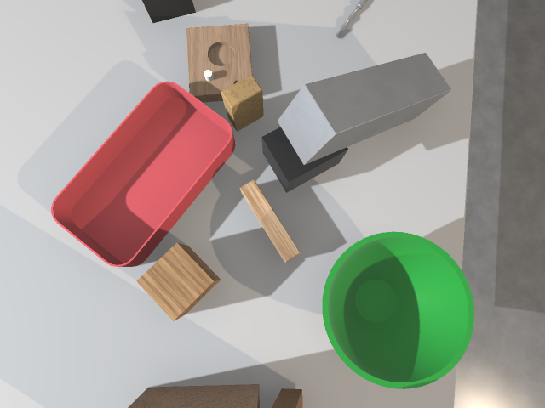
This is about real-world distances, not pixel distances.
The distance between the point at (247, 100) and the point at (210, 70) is 6cm.
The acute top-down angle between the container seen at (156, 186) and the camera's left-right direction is 53 deg.
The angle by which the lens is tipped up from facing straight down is 10 deg.
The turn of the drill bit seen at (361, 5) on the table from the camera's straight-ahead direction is 32 deg.
